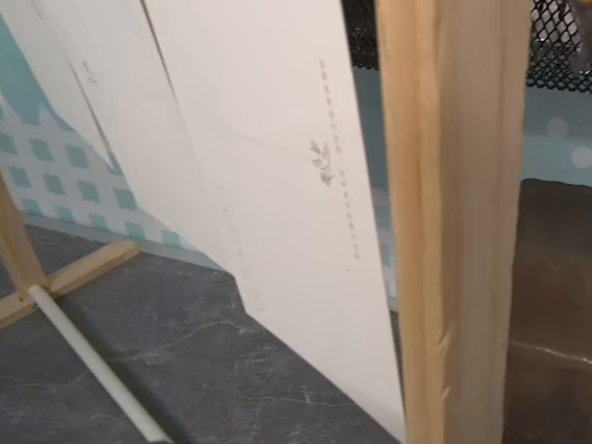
Tell me the distance between the camera and the spot at x=474, y=151. Report lengths in metres. Format: JSON

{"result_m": 0.086}

Tell me the distance between the camera and the spot at x=445, y=399. Report lengths in metres. Format: JSON

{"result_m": 0.110}

Tell me the distance between the camera and the spot at x=182, y=442. Report lengths in metres. Format: JSON

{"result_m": 0.520}

Tell me the distance between the camera and the spot at x=267, y=145. Report lengths in metres. Format: JSON

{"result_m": 0.150}

Tell me the distance between the camera and the spot at x=414, y=41. Report lengths in metres. Format: JSON

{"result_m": 0.074}

